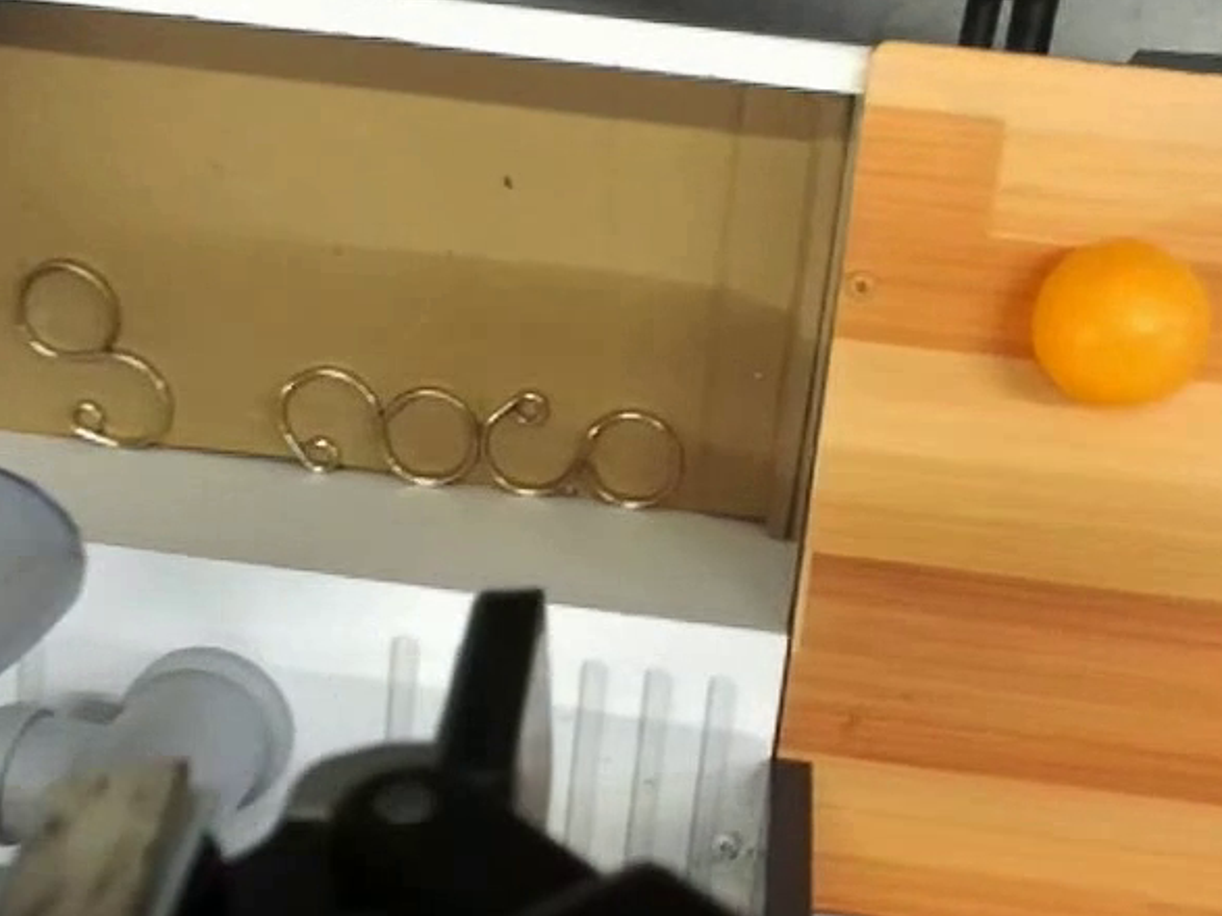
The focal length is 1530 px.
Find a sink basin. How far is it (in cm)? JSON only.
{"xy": [325, 180], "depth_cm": 50.5}
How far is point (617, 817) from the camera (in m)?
0.48
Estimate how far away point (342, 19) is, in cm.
47.5
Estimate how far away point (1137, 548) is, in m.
0.45
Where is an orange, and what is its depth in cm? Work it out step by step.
Position in the image: (1118, 325)
Endpoints: (1025, 322), (1212, 322)
Apparent size = 1212 - 1025 = 187 px
True size ≈ 5.0 cm
Distance = focal length · true size / apparent size = 1530 · 5.0 / 187 = 40.9 cm
